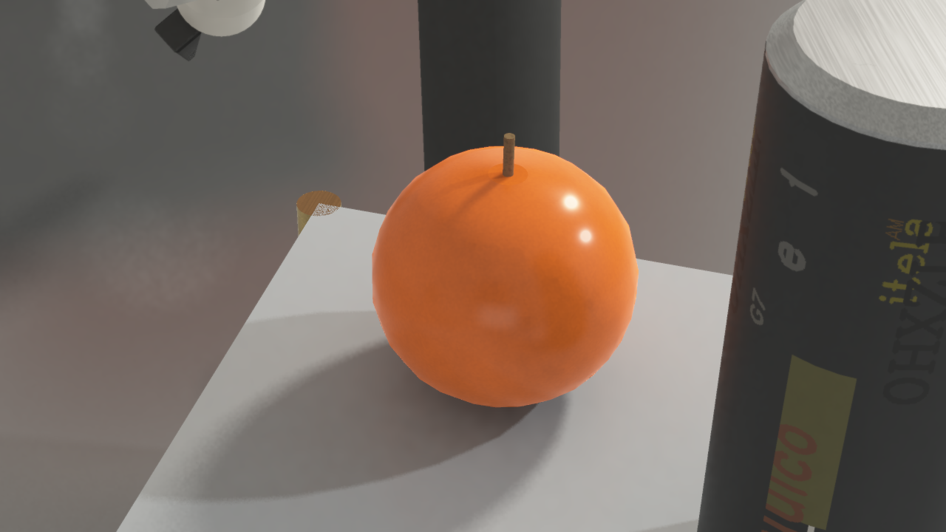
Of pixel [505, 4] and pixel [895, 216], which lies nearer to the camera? Pixel [895, 216].
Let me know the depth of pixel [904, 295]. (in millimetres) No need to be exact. 274 mm.
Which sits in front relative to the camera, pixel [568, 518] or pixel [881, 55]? Pixel [881, 55].
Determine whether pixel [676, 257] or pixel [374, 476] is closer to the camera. Pixel [374, 476].
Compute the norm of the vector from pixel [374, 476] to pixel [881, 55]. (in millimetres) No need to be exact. 164 mm.
